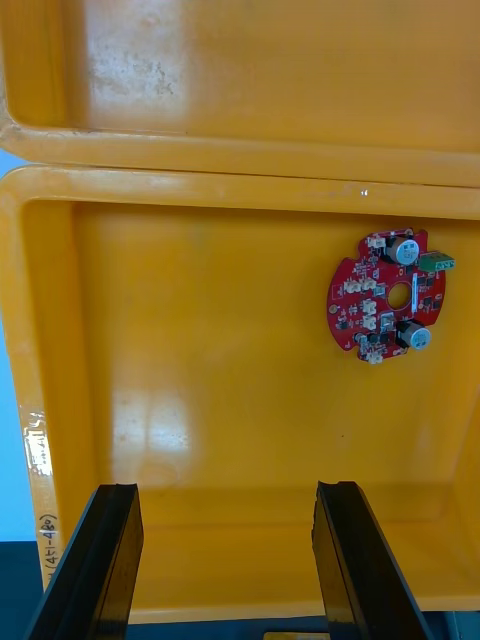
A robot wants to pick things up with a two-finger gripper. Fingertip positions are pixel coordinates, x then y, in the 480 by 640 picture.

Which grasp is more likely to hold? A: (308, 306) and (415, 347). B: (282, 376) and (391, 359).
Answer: A

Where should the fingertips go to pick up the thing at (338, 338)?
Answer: [[314, 292], [428, 323]]

